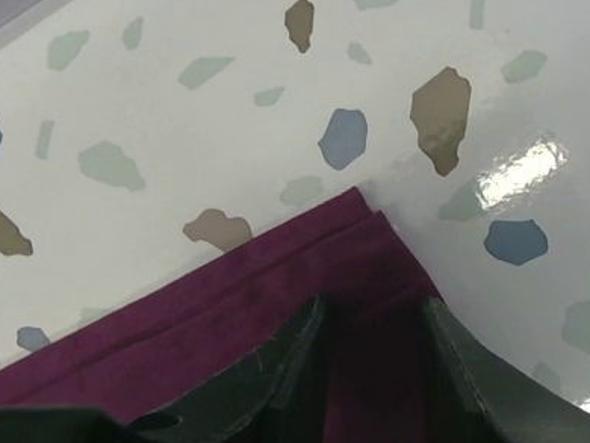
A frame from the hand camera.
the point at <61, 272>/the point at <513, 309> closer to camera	the point at <513, 309>
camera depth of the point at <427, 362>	12 centimetres
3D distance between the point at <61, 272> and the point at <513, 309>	12 centimetres
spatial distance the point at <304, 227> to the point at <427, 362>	5 centimetres
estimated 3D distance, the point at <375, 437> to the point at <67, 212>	10 centimetres
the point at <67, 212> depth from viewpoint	17 centimetres
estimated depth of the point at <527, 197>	14 centimetres
